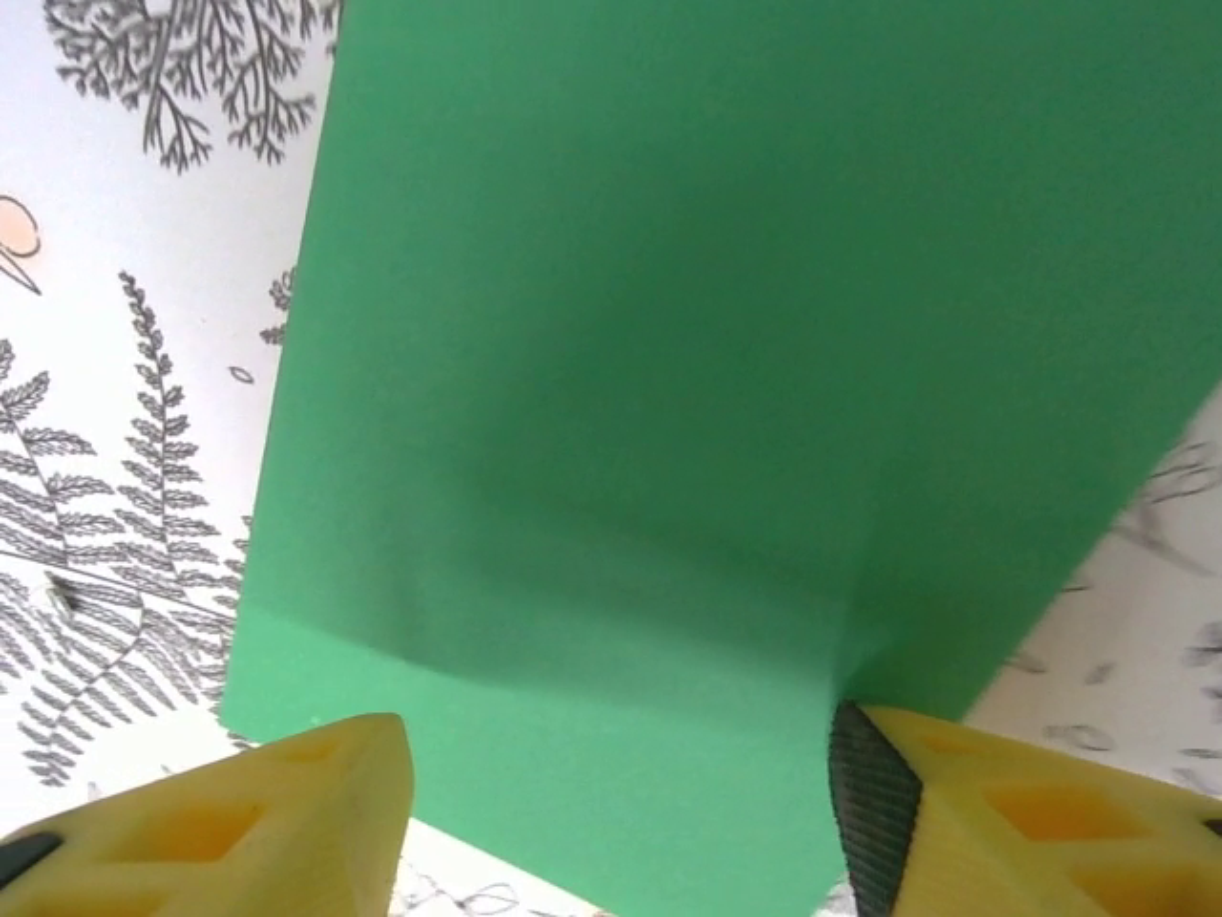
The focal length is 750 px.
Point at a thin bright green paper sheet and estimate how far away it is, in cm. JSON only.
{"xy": [745, 342], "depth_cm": 8.1}
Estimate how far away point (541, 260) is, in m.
0.082
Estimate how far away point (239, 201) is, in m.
0.086
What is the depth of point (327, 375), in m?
0.092
